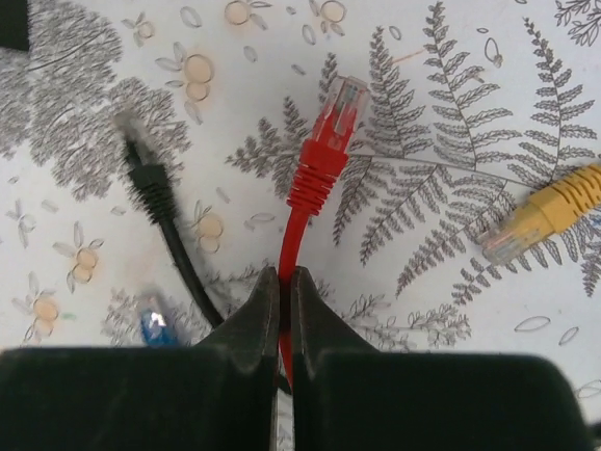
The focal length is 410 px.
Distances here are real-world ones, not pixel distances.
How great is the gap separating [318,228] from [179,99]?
7.2cm

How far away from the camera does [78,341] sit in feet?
0.618

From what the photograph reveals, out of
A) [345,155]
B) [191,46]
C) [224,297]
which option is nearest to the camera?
[345,155]

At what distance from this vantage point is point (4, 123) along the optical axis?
0.548 ft

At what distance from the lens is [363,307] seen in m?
0.162

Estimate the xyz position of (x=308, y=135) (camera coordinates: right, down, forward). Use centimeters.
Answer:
(0.3, -3.3, 14.9)

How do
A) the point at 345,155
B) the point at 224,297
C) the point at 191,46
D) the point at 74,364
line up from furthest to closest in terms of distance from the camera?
the point at 224,297 → the point at 191,46 → the point at 345,155 → the point at 74,364

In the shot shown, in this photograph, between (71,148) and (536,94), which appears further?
(71,148)

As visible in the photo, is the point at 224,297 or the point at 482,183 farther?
the point at 224,297

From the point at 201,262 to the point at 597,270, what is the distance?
148mm

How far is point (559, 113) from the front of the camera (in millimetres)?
135

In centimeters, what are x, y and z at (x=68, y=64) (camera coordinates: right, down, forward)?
(-9.1, -6.3, 15.7)

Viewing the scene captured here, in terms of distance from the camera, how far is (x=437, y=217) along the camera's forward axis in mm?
149

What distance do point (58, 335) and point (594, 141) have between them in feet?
0.762

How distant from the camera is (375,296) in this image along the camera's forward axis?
160 millimetres

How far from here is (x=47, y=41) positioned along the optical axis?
0.510ft

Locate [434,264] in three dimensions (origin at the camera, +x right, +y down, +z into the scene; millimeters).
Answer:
(50, 15, 154)

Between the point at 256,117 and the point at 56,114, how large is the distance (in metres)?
0.084

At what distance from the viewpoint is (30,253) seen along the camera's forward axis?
181 millimetres

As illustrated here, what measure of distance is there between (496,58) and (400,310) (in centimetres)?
9.5

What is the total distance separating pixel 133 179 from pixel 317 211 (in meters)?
0.071

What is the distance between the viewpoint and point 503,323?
15.5cm
